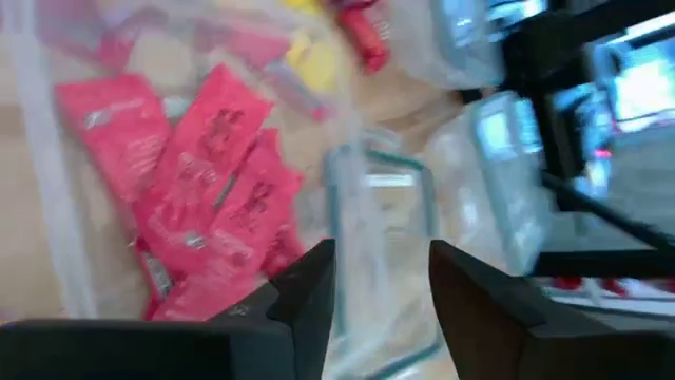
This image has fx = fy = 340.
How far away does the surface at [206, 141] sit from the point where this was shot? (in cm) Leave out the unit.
25.1
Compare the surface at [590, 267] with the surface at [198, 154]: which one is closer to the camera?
surface at [198, 154]
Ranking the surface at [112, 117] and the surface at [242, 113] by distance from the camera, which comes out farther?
surface at [242, 113]
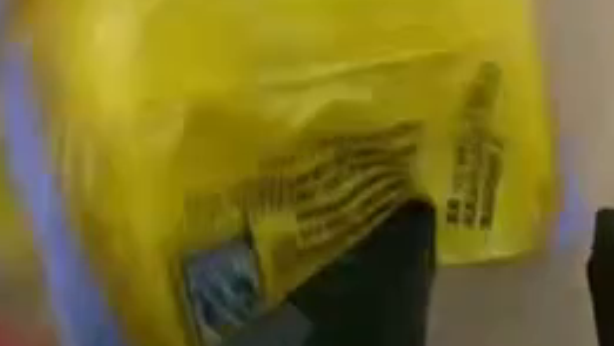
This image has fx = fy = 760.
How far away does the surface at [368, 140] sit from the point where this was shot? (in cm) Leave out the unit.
10.1
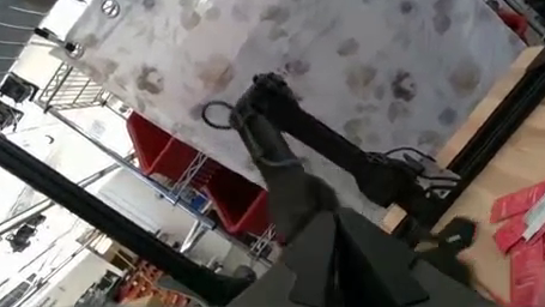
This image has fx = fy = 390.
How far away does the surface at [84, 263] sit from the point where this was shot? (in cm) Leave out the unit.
459.5
